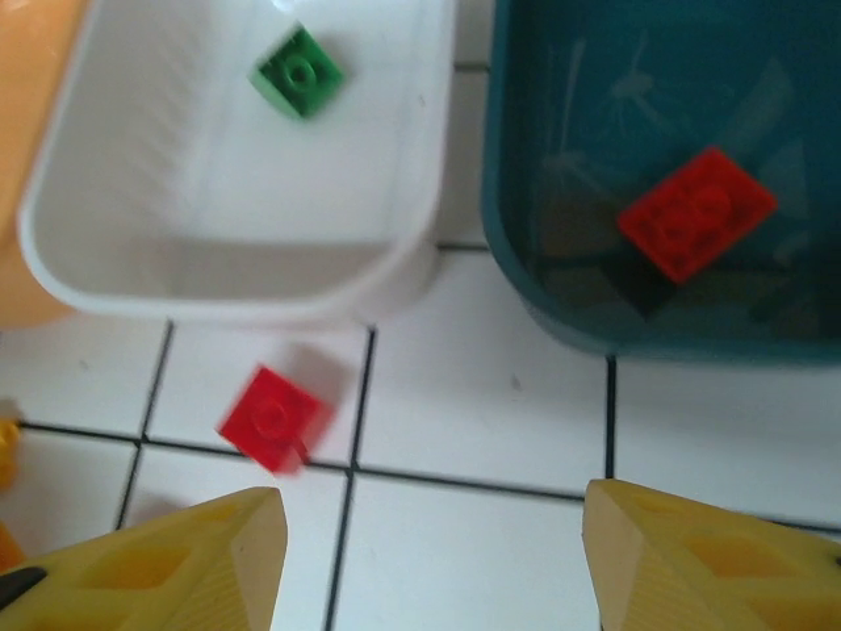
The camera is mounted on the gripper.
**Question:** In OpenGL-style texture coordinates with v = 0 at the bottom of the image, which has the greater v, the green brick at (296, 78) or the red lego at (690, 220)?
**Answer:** the green brick

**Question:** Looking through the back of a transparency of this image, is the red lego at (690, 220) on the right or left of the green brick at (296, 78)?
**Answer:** left

